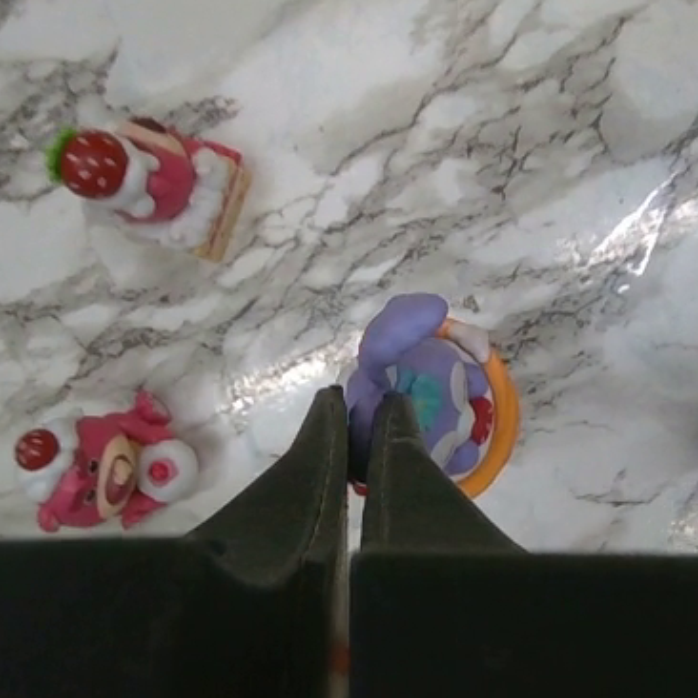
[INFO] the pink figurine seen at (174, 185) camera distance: 25 centimetres
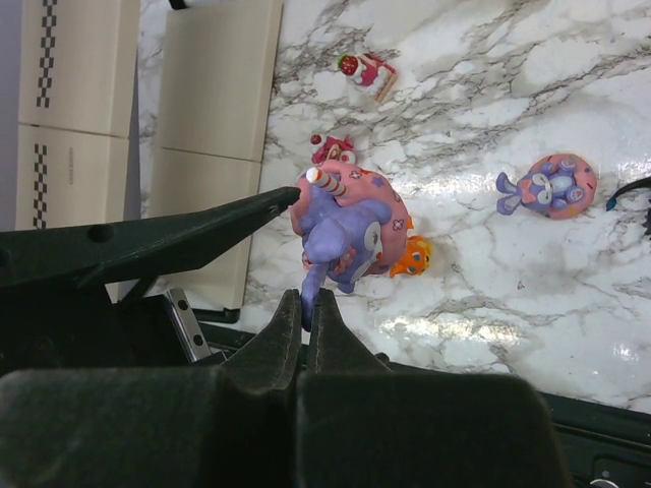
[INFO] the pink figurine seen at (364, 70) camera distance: 44 centimetres
